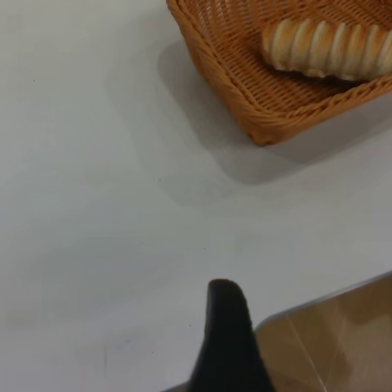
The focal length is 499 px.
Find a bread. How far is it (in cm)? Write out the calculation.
Position in the image: (330, 49)
Opposite edges: (328, 76), (332, 25)
Span in pixels = sqrt((332 - 328)^2 + (76 - 25)^2) = 51 px
Actual span: about 4.8 cm
Depth = focal length * actual span / span in pixels = 499 * 4.8 / 51 = 47.0 cm
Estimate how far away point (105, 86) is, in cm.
55.0
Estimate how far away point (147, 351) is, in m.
0.413
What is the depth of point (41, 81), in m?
0.556
